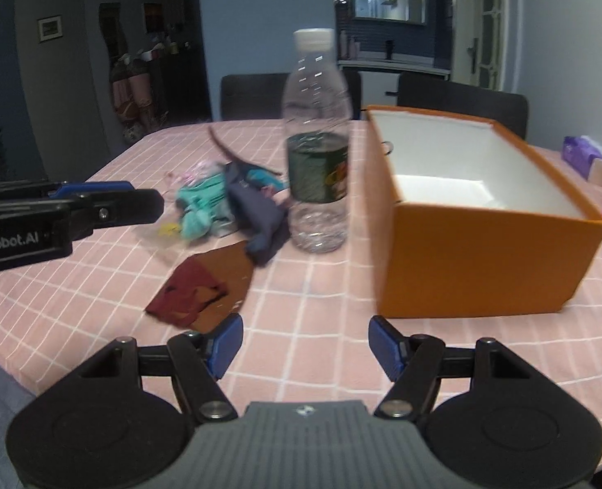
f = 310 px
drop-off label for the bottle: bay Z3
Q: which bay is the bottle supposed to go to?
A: the bottle should go to bay Z3.
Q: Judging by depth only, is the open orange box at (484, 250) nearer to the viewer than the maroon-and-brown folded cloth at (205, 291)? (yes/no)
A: Yes
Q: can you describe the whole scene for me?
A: a black gripper is reaching over a table with a pink checked cover, and part of another robot arm shows at the left. on the table there's a clear bottle with a white cap, some crumpled cloths and an open orange box with a white inside. dark chairs stand behind the table, with more of the room beyond.
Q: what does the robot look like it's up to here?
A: probably sorting or packing items on a table
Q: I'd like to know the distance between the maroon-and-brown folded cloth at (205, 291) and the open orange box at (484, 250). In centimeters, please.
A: 25.3 centimetres
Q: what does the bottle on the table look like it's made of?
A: it looks like clear plastic.
